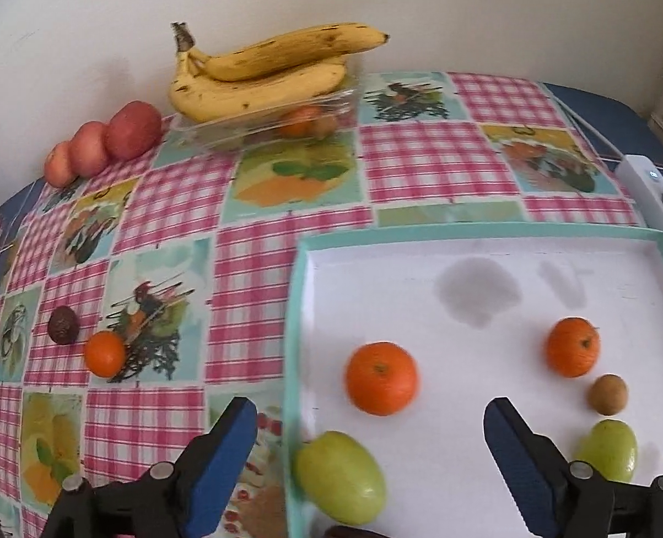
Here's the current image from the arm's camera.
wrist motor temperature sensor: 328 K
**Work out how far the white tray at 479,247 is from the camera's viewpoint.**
21.8 centimetres

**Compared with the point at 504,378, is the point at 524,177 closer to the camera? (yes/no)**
no

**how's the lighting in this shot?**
fairly even indoor light

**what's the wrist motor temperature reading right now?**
the wrist motor temperature reads 328 K.

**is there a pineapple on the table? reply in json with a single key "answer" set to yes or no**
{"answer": "no"}

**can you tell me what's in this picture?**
a robot's gripper fingers are over a table with a patterned pink and white checked tablecloth, with various fruits on it and in a white tray with a teal rim.

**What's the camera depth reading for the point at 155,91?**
39.5 centimetres

